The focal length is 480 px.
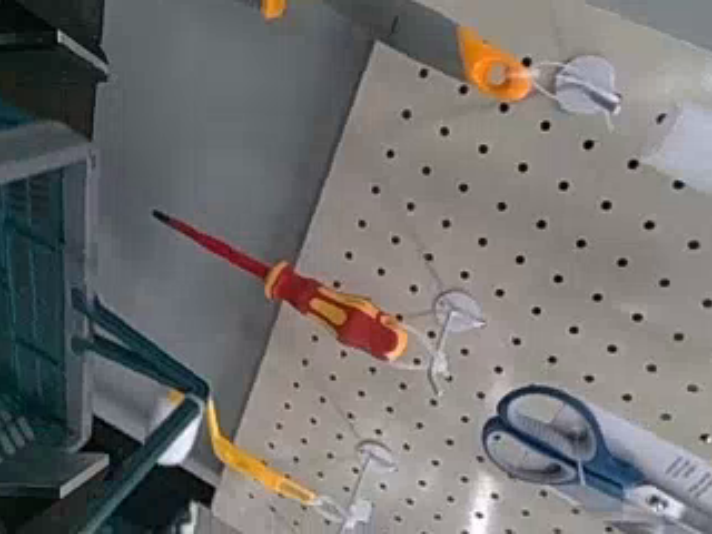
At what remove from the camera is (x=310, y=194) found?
410mm

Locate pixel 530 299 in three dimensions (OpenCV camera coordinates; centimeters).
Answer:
(12.5, 2.3, 34.9)

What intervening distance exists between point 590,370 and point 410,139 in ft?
0.697

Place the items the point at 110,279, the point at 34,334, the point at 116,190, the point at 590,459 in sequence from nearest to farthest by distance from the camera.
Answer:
the point at 590,459 → the point at 34,334 → the point at 116,190 → the point at 110,279

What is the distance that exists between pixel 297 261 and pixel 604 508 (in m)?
0.275

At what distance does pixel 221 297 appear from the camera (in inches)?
19.15

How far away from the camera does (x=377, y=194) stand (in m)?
0.361

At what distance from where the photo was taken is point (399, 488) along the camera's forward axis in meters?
0.452

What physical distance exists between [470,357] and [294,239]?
18.1 centimetres

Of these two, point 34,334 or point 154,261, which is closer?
point 34,334

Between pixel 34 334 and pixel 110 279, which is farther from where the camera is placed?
pixel 110 279

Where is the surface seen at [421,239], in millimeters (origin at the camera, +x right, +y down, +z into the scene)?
(48, -21, 361)

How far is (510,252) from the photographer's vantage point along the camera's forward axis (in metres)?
0.343

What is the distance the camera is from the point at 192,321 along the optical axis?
51.2 centimetres

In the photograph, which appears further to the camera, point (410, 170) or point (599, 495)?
point (410, 170)

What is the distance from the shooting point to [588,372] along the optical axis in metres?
0.354

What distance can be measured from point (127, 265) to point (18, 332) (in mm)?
139

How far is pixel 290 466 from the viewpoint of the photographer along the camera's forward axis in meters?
0.490

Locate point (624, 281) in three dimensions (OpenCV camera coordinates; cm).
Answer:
(17.9, 1.0, 32.4)

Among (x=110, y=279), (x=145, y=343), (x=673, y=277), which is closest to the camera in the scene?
(x=673, y=277)

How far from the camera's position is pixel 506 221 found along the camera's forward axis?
0.336m

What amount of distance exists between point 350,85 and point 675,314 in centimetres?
27.8

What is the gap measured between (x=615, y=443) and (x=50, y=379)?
0.430 meters
